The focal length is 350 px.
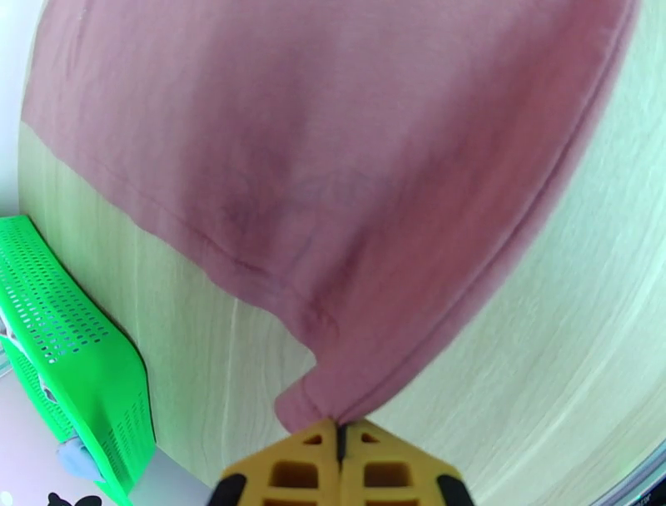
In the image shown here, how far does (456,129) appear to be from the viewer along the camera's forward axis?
0.371 ft

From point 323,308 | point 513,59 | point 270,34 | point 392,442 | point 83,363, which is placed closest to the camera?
point 392,442

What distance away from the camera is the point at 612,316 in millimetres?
109

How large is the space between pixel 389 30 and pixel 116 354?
277mm

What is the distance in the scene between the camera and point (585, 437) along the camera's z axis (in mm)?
129

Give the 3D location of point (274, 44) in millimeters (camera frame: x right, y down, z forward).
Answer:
(-27, -92, 125)

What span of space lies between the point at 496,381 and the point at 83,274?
33.0 cm

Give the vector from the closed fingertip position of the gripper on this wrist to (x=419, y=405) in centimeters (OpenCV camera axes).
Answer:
(3.8, 2.4, 7.0)

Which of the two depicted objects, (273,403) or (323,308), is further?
(273,403)

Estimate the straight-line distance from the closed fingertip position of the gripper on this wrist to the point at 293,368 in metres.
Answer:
0.096

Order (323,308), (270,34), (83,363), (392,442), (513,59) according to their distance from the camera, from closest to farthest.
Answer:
(392,442), (513,59), (270,34), (323,308), (83,363)

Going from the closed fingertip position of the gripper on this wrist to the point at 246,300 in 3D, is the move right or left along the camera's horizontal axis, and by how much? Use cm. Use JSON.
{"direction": "left", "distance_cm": 5.0}

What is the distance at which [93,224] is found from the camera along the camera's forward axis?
22.1cm

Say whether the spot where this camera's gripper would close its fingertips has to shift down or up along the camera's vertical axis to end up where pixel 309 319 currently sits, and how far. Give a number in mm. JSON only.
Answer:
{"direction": "up", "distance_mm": 21}

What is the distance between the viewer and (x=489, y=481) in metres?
0.162

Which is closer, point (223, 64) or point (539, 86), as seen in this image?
point (539, 86)

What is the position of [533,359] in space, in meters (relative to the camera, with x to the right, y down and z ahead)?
(0.085, 0.043, 0.129)

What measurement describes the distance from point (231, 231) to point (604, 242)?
0.548 feet

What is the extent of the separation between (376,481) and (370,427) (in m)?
0.015

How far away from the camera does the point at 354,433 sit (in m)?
0.079

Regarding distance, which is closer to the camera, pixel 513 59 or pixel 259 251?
pixel 513 59

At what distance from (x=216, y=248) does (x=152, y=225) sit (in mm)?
53

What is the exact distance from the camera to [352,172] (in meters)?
0.134

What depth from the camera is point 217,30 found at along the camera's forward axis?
5.17 inches

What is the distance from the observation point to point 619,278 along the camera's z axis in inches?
4.07

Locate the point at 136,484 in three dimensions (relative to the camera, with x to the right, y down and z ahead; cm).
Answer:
(-25.6, 28.6, 31.1)

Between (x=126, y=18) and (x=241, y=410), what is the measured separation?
0.914ft
